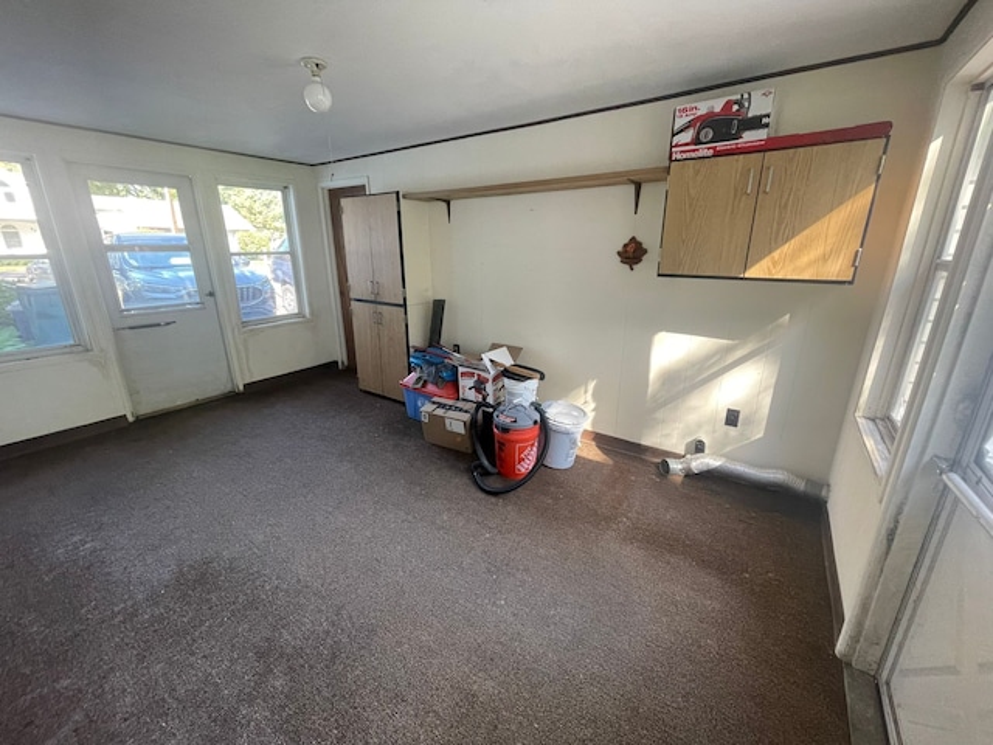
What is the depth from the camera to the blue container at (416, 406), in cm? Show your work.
Edge pixels: (422, 391), (409, 418)
True span across the line of sight ~ 27.0 cm
Span in the image = sqrt((422 - 409)**2 + (418 - 391)**2) = 30 px
Focal length ~ 400 px
Distance from the camera = focal length * true span / span in the image = 400 * 27.0 / 30 = 360.0 cm
